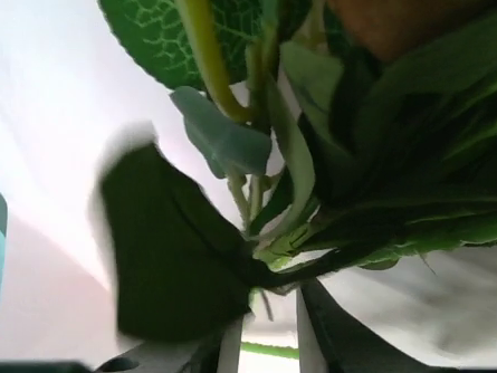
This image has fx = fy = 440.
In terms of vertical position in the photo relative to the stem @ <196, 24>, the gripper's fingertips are further down.
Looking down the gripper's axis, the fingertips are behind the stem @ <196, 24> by 0.8 centimeters.
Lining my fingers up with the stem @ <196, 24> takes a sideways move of 1.4 centimeters left.
